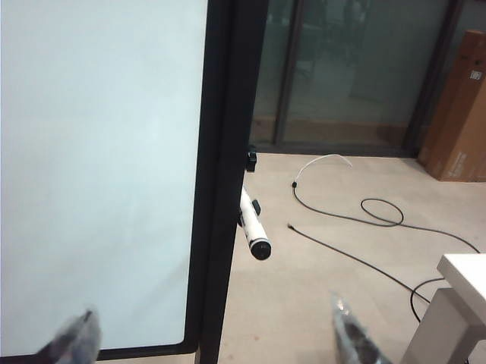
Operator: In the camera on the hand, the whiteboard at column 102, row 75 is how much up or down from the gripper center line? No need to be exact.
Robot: 22 millimeters up.
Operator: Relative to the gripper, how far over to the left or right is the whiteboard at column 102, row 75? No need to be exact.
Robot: 90 millimeters left.
